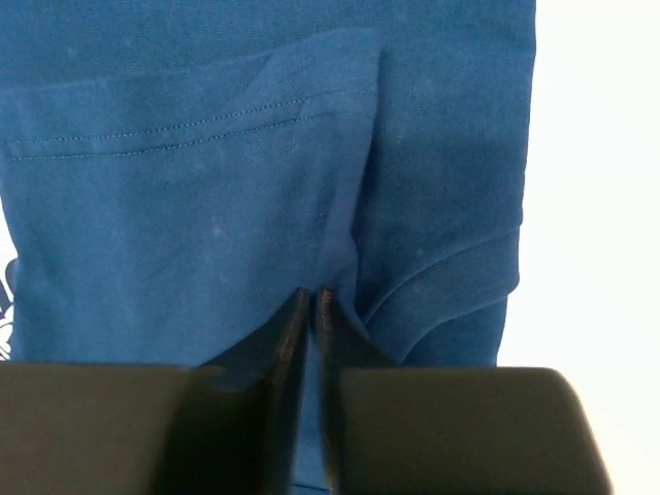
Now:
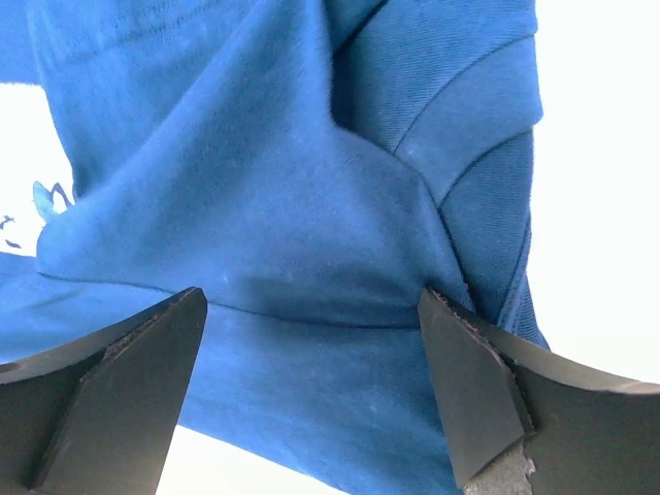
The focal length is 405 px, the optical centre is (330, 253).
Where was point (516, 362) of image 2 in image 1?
on the gripper
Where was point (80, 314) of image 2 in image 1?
out of view
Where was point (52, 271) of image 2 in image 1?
out of view
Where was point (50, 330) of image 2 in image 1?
out of view
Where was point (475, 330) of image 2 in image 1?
on the gripper
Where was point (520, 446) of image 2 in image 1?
on the gripper
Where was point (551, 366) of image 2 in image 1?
on the gripper
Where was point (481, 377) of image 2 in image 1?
on the gripper
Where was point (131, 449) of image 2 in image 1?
on the gripper
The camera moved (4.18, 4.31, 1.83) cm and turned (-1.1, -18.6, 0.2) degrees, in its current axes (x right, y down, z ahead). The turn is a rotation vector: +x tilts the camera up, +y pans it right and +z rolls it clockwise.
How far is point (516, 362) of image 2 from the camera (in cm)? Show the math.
Match in image 1: it moves with the camera, so can't triangulate
Estimated depth ≈ 8.1 cm
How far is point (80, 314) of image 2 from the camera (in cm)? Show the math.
Match in image 1: out of view, so can't triangulate
Estimated depth ≈ 21.9 cm
